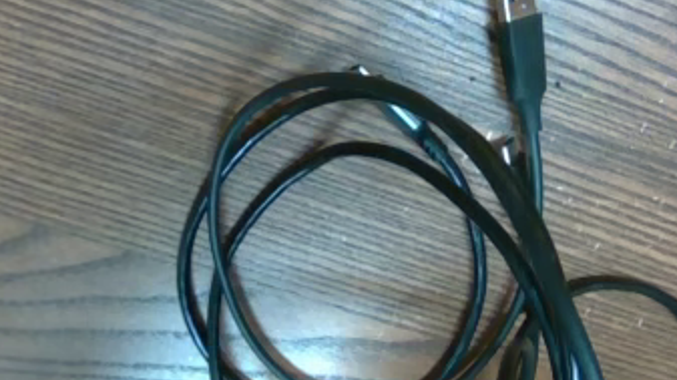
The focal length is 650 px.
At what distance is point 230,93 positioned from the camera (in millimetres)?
221

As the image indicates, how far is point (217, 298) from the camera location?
23.8cm

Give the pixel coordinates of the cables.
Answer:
[362, 258]

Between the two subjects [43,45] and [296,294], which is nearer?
[43,45]

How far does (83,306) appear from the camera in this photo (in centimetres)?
23.9

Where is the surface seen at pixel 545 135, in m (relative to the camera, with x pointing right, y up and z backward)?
(0.071, 0.018, -0.231)

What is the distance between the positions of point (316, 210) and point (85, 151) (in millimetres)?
82

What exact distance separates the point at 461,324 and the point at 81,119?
0.513 feet

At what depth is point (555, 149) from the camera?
233mm

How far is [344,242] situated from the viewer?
0.237 m

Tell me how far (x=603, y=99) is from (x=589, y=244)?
0.172 ft

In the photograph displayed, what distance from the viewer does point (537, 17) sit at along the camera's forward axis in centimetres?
21.6

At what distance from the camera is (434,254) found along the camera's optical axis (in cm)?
24.1

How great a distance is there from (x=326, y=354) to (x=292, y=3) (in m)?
0.129

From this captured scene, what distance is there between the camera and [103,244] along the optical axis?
0.764 ft

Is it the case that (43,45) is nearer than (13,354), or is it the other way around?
(43,45)

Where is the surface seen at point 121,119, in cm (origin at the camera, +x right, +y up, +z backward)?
(-7.3, 2.3, -22.1)
